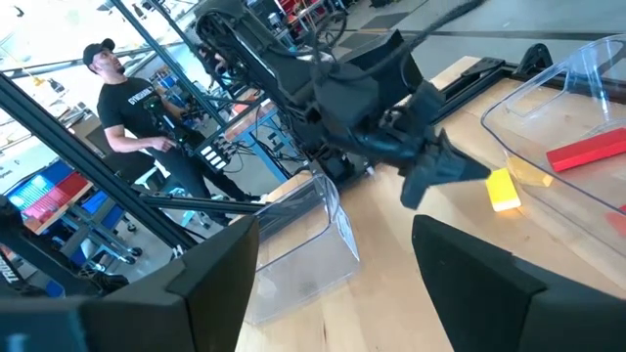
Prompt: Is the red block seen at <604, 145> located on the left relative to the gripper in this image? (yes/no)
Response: No

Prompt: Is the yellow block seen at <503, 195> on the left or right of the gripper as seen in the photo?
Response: right

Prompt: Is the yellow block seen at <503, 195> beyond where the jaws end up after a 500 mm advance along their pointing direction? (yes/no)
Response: No

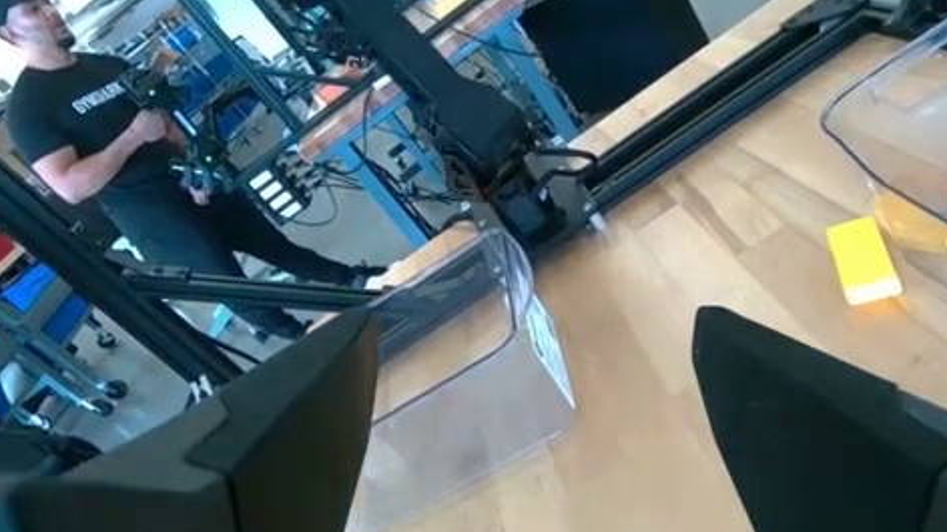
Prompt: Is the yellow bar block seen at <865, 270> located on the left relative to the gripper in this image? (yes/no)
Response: No

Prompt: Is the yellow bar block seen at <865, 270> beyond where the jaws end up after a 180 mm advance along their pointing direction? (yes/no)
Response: Yes

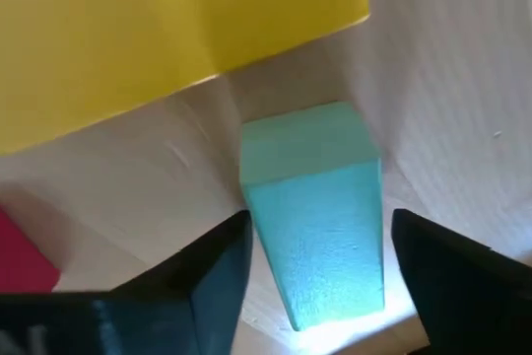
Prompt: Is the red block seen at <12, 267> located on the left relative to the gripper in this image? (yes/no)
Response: Yes

